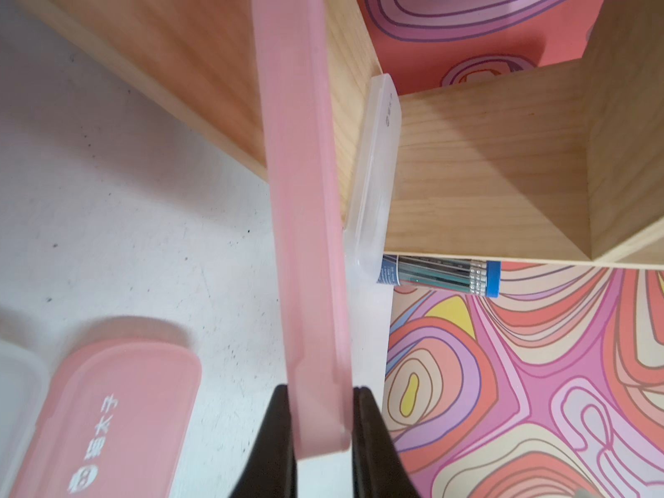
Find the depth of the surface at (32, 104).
around 12 cm
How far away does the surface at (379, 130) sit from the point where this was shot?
around 28 cm
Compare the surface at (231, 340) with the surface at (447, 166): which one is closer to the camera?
the surface at (231, 340)
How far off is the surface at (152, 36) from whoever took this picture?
around 11 cm
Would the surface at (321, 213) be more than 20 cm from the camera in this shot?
no
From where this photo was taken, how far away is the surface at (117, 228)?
around 16 cm
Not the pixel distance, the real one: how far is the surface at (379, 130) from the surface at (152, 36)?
around 21 cm
